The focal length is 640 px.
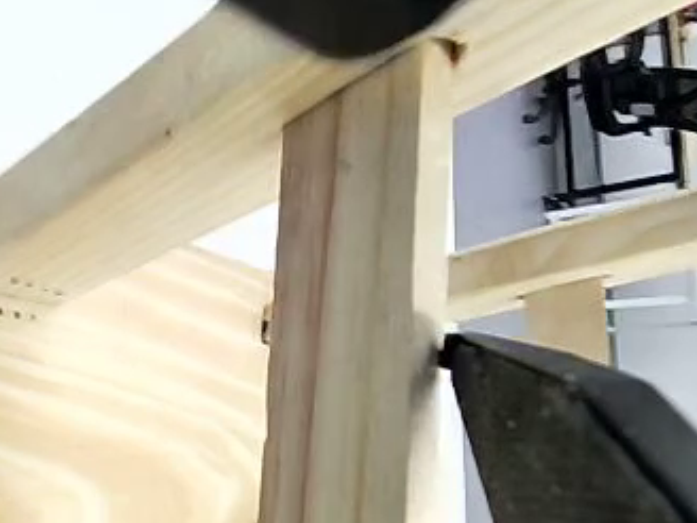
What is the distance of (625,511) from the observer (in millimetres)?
66

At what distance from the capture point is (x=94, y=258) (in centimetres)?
14.4

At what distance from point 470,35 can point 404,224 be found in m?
0.028

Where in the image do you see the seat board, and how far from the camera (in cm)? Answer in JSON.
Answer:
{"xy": [105, 447], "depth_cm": 19.3}

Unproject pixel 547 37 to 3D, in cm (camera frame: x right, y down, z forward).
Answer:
(2.7, -3.1, 9.9)

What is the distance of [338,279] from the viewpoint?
96 millimetres

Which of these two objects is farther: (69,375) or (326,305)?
(69,375)

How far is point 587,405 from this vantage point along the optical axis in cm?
7.2

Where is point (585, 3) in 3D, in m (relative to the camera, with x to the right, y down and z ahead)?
(0.030, -0.033, 0.093)

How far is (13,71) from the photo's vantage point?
19.6 centimetres

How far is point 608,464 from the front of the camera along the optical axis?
68 mm

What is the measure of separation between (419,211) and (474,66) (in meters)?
0.026

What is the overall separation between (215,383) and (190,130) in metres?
0.157

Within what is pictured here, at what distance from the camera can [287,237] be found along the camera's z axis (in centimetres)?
10.2

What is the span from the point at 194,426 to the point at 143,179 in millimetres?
142

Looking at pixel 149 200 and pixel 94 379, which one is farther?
pixel 94 379

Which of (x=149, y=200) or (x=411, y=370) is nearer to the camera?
(x=411, y=370)

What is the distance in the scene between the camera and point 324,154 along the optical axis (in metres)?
0.099
